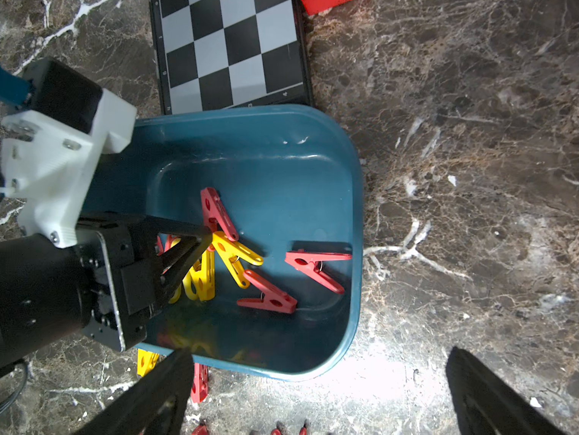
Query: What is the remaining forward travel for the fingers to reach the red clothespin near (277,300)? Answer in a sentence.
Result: Ignoring sideways offset, the red clothespin near (277,300) is ahead of the fingertips along the tool axis by 0.104 m.
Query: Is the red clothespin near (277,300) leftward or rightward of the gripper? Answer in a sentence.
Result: In this image, the red clothespin near (277,300) sits on the gripper's left.
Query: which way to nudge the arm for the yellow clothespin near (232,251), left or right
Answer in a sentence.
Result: The side of the gripper that the yellow clothespin near (232,251) is on is the left.
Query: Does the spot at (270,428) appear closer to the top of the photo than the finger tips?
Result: No.
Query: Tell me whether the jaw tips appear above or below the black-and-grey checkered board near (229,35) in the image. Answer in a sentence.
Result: The jaw tips appear below the black-and-grey checkered board near (229,35) in the image.
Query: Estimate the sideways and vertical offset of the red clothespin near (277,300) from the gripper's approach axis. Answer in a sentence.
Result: To line the gripper up with the red clothespin near (277,300) in its own frame, it should move 0.036 m left and 0.075 m down.
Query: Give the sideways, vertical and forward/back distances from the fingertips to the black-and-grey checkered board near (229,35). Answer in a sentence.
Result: I can touch the black-and-grey checkered board with my fingertips by moving 0.078 m left, 0.116 m up and 0.197 m forward.
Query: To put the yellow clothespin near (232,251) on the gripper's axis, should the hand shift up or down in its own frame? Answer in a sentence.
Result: To aim directly at the yellow clothespin near (232,251), the end effector must shift, in its own frame, down.
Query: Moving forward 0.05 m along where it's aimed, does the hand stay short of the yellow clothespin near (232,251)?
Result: yes
